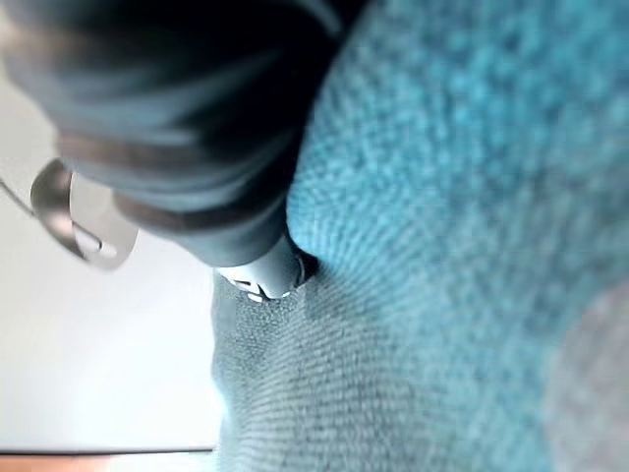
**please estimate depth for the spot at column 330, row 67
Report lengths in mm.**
53 millimetres

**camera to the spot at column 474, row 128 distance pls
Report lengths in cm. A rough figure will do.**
5 centimetres

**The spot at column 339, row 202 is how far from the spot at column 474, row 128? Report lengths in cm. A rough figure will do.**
3 centimetres

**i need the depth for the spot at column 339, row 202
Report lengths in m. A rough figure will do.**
0.07 metres

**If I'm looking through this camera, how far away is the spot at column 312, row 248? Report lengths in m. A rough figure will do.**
0.08 metres

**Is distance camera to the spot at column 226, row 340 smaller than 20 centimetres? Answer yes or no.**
Yes

